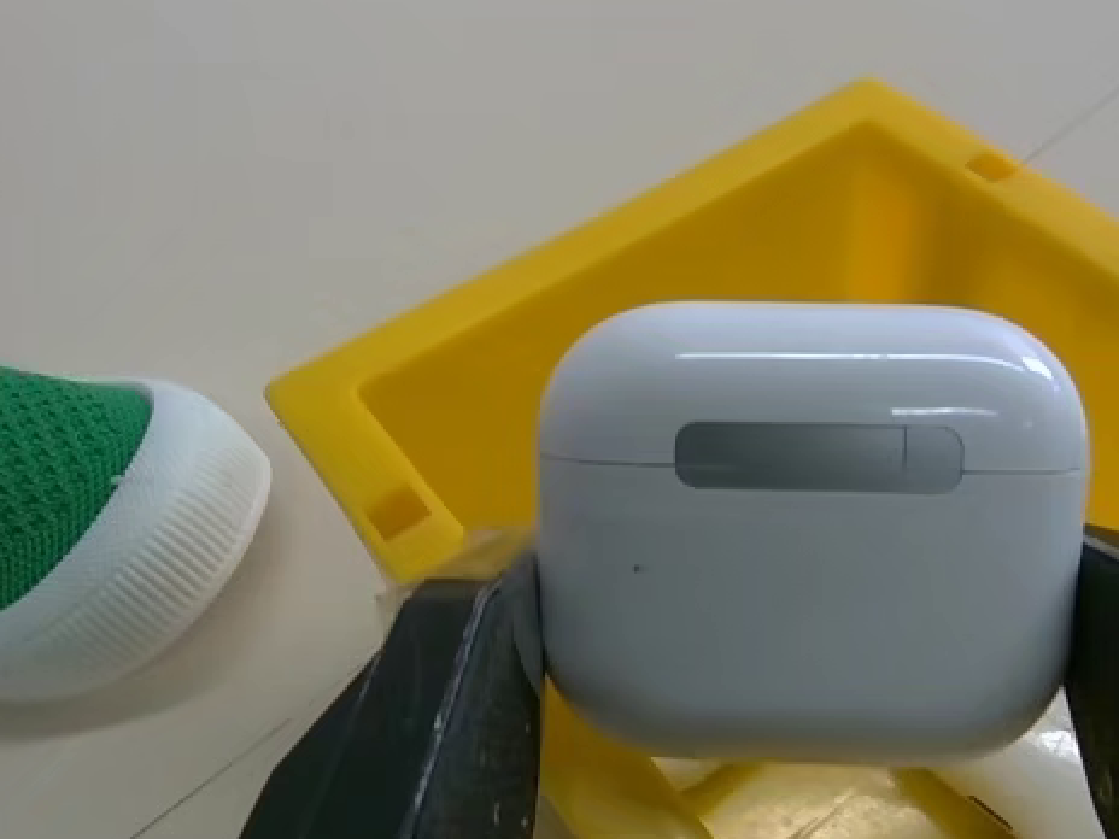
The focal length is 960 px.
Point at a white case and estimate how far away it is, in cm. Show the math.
Position in the image: (809, 524)
Edge pixels: (538, 526), (1081, 540)
Size in pixels = √((1081 - 538)² + (540 - 526)²) = 543 px
Real size ≈ 4.9 cm
Distance = focal length · real size / size in pixels = 960 · 4.9 / 543 = 8.7 cm
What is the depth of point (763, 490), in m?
0.08
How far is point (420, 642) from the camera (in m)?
0.07
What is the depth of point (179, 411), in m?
0.20
